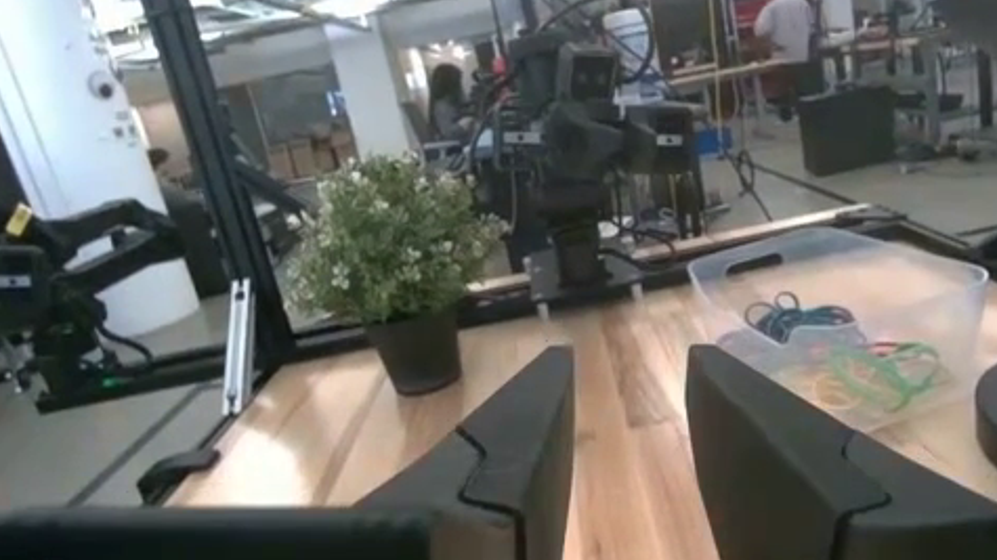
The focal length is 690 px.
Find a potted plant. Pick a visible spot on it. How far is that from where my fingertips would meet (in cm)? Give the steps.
Where the fingertips would meet: pixel (634, 370), depth: about 10.9 cm
Potted plant: pixel (393, 248), depth: about 54.8 cm
Forward = object depth - fingertip depth = 54.8 - 10.9 = 43.9 cm
Right of the fingertips: about -15.0 cm
Down from the fingertips: about -2.2 cm
Total distance = sqrt(forward^2 + right^2 + down^2) = sqrt(43.9^2 + (-15.0)^2 + (-2.2)^2) = 46.4 cm
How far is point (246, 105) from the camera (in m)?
4.42
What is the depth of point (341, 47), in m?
4.47
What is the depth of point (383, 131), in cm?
459.9
